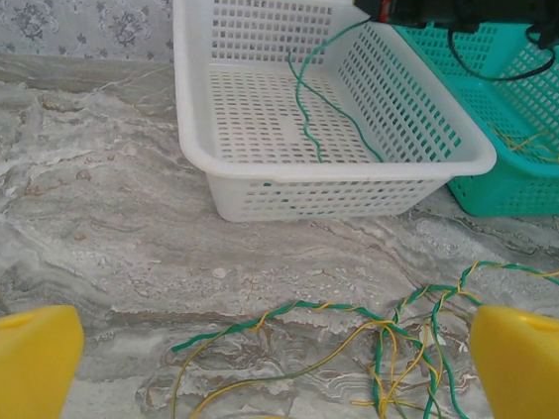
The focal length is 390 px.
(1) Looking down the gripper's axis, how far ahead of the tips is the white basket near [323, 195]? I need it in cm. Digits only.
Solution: 21.8
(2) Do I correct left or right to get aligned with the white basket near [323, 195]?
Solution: right
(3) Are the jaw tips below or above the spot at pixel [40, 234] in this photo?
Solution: below
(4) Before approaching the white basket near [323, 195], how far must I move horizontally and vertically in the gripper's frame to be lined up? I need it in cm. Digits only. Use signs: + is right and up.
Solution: 4.1, -7.8
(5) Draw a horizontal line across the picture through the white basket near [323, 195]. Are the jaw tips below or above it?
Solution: below
